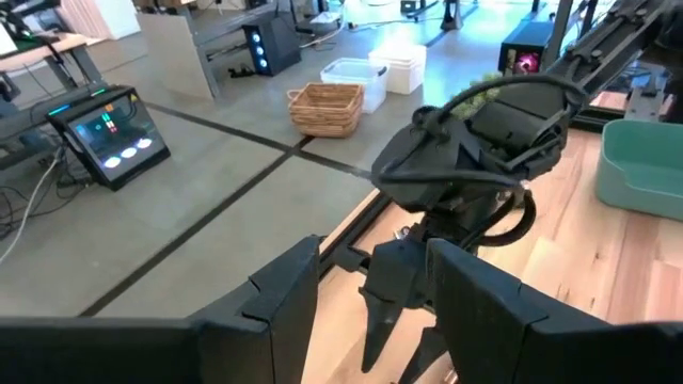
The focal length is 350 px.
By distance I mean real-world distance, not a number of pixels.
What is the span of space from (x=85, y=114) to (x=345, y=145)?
162.5 cm

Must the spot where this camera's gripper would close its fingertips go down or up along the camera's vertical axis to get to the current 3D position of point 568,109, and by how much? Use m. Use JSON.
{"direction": "up", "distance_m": 0.091}

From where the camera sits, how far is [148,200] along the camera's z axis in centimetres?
217.4

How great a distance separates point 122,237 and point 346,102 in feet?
5.273

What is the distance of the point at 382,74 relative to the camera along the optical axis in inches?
99.08

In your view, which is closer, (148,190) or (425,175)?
(425,175)

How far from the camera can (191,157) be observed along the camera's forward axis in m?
2.499

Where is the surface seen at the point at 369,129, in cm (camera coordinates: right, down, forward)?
(17.5, -46.8, 245.9)

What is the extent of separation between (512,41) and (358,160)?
46.95 inches

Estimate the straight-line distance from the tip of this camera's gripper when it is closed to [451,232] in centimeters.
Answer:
19.8

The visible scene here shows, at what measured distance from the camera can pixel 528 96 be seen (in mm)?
282

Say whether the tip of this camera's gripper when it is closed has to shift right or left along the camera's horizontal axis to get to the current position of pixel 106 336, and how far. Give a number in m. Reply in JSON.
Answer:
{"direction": "left", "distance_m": 0.035}

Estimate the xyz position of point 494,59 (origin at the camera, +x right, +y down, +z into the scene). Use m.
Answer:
(1.343, -1.225, 3.085)

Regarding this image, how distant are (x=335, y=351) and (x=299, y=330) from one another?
1.211 feet

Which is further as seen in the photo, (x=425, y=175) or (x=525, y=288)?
(x=425, y=175)

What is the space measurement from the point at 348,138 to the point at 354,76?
1.905 ft

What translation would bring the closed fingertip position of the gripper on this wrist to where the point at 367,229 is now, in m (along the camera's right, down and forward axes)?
(0.026, 0.036, 0.448)

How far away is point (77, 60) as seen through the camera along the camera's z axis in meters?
2.300

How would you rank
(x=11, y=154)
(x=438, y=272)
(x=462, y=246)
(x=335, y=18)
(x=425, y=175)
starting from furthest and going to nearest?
(x=335, y=18) > (x=11, y=154) > (x=462, y=246) > (x=425, y=175) > (x=438, y=272)

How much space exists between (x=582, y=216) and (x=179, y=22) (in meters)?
3.286

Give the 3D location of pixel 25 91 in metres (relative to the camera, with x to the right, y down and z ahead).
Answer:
(-2.679, -0.873, 2.864)

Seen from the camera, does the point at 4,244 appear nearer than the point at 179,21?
Yes

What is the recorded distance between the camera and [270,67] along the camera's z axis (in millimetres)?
3425

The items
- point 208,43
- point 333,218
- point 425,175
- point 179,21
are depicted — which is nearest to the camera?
point 425,175

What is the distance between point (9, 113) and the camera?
2.247 metres

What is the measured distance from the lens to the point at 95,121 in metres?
2.160

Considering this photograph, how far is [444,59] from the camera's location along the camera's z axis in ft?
10.600
